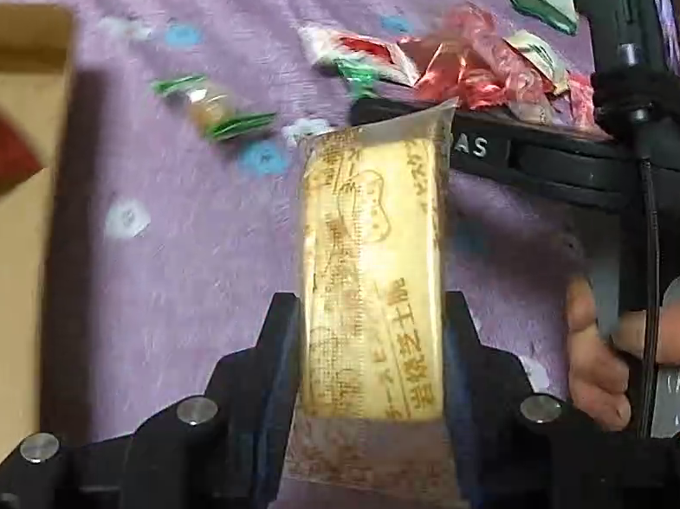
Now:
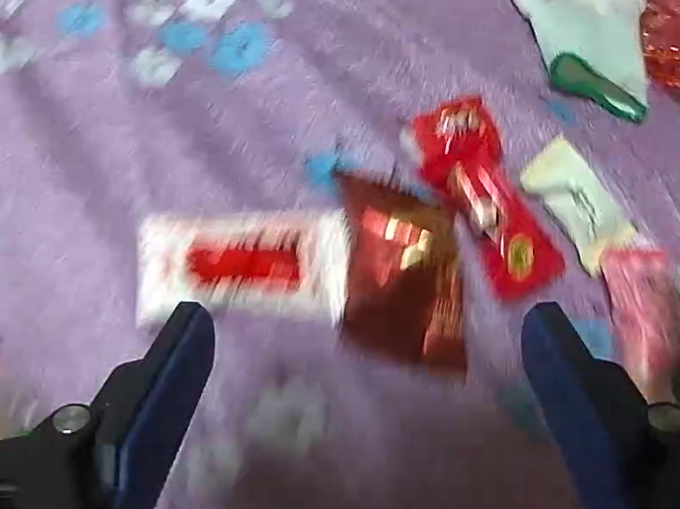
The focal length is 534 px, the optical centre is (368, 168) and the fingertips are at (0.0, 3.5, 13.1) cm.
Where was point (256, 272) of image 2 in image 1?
[374, 52]
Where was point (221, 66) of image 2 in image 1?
out of view
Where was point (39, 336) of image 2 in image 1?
[239, 78]
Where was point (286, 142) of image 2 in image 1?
[370, 10]
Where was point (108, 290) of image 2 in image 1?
[284, 60]
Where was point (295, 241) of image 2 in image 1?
[386, 48]
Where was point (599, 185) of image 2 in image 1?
[552, 53]
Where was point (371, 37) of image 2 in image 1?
out of view
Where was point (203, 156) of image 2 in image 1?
[327, 9]
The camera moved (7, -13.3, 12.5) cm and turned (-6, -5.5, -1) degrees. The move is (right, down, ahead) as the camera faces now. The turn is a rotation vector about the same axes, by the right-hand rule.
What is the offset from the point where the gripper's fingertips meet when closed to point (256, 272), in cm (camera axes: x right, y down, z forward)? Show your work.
Same point in image 1: (374, 52)
Lens distortion: small
With the camera's turn undone = (374, 52) rotated by (6, 5.5, 1) degrees = (429, -8)
Shift in y = -8 − 272 = -280 px
Pixels from centre = -8 − 168 = -176 px
Depth = (focal length × move down − pixels from centre × move ahead) / shift = (534 × (-13.3) − (-176) × 12.5) / (-280) = (-7102.2 − (-2200)) / (-280) = -4902.2 / (-280) = 17.5 cm
Right of the camera ≈ -3.8 cm
Down from the camera ≈ 3.5 cm
Offset = (right, down, depth) − fingertips = (-3.8, 3.5, 17.5) − (0.0, 3.5, 13.1) = (-3.8, 0.0, 4.4) cm
Is that point where the fingertips would close? no
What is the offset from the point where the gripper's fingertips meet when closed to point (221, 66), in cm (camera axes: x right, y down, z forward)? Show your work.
Same point in image 1: out of view, so can't triangulate
Estimated depth ≈ 22.0 cm
Right of the camera ≈ -6.3 cm
Down from the camera ≈ -4.4 cm
Offset = (right, down, depth) − fingertips = (-6.3, -4.4, 22.0) − (0.0, 3.5, 13.1) = (-6.3, -7.9, 8.9) cm
Is that point where the fingertips would close? no
